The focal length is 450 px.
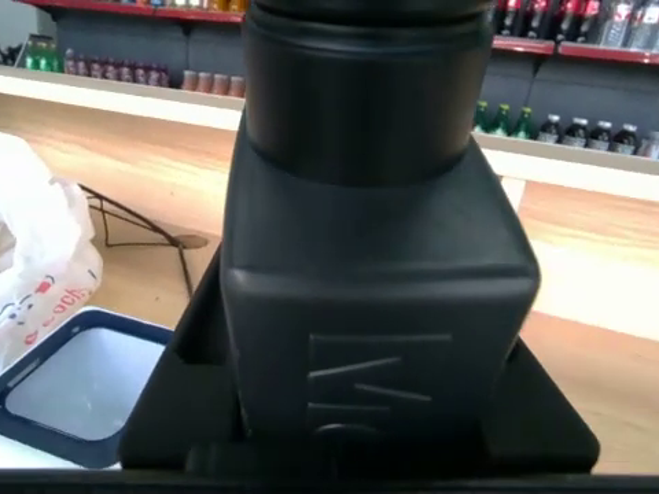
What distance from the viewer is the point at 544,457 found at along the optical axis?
6.7 centimetres

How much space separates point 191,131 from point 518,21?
4.471 ft

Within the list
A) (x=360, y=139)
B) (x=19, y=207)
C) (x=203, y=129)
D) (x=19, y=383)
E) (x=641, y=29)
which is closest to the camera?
(x=360, y=139)

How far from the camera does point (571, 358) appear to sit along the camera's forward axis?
0.417 m

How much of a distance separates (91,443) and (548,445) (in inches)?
7.60

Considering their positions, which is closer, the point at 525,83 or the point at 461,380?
the point at 461,380

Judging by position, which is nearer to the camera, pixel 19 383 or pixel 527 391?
pixel 527 391

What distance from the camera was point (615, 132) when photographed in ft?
5.328

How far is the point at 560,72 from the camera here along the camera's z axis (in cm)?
160.8

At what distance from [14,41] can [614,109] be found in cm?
300.9

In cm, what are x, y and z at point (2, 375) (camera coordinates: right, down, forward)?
(-16.9, 6.6, 21.9)

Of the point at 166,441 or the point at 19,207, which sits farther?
the point at 19,207

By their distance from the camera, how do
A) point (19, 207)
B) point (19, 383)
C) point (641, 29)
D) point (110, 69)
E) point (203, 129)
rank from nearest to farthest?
point (19, 383) < point (19, 207) < point (203, 129) < point (641, 29) < point (110, 69)

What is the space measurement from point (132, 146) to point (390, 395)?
59.4cm

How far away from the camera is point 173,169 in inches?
22.29

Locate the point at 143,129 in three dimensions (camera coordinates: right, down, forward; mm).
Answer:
(-238, -149, 558)

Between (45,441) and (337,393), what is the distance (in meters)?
0.191

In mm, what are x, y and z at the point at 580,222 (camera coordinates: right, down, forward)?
(239, -23, 447)

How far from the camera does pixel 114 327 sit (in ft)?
0.848

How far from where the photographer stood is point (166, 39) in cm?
183.2

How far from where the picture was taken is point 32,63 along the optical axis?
1.657 m

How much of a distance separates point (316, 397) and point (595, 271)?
1.559 feet

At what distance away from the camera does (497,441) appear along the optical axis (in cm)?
6.8
